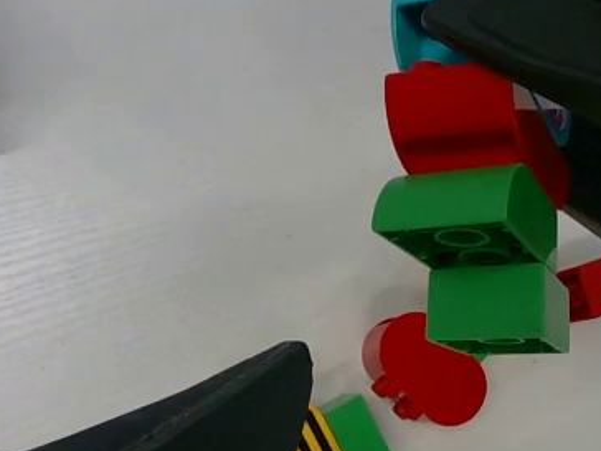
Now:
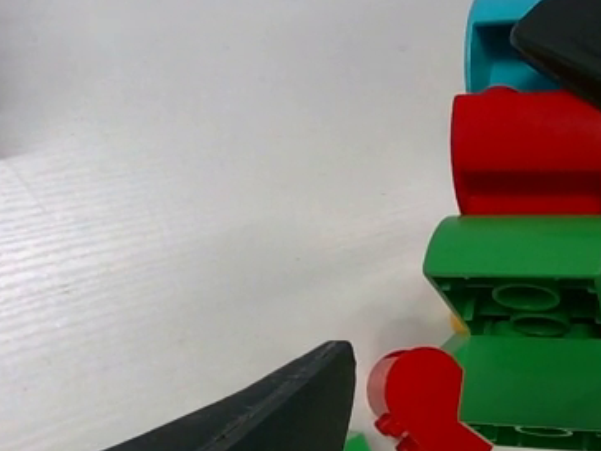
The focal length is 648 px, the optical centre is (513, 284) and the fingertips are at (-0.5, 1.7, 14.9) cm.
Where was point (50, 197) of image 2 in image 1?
[51, 187]
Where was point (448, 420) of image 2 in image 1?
[440, 377]
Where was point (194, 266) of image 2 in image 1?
[191, 247]
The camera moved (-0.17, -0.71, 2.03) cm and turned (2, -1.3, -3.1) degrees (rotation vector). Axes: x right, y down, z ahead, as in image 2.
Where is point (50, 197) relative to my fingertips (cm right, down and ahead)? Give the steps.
In image 1: (51, 187)
Lens distortion: small
Corrected for the turn = (51, 187) rotated by (-2, 1.3, 3.1) degrees = (80, 187)
Shift in x = 80 - 50 = 30 px
Pixels from centre = 80 - 513 = -433 px
Depth = (focal length * move right - pixels from centre * move ahead) / shift = (648 * (-0.17) - (-433) * 2.03) / 30 = (-110.16 - (-878.99)) / 30 = 768.83 / 30 = 25.6 cm
Right of the camera ≈ -18.6 cm
Down from the camera ≈ -3.5 cm
Offset = (right, down, depth) - fingertips = (-18.6, -3.5, 25.6) - (-0.5, 1.7, 14.9) = (-18.1, -5.2, 10.7) cm
Is that point where the fingertips would close? no
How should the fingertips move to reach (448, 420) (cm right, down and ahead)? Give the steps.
In image 1: (440, 377)
Lens distortion: small
Corrected for the turn = (440, 377) rotated by (-2, 1.3, 3.1) degrees = (449, 396)
Shift in y = 396 - 420 = -24 px
Pixels from centre = 396 - 284 = 112 px
Depth = (focal length * move down - pixels from centre * move ahead) / shift = (648 * (-0.71) - 112 * 2.03) / (-24) = (-460.08 - 227.36) / (-24) = -687.44 / (-24) = 28.6 cm
Right of the camera = (x - centre x) * depth / focal length = (448 - 513) * 28.6 / 648 = -2.9 cm
Down from the camera = (y - centre y) * depth / focal length = (420 - 284) * 28.6 / 648 = 6.0 cm
Offset = (right, down, depth) - fingertips = (-2.9, 6.0, 28.6) - (-0.5, 1.7, 14.9) = (-2.4, 4.3, 13.7) cm
Is that point where the fingertips would close? no
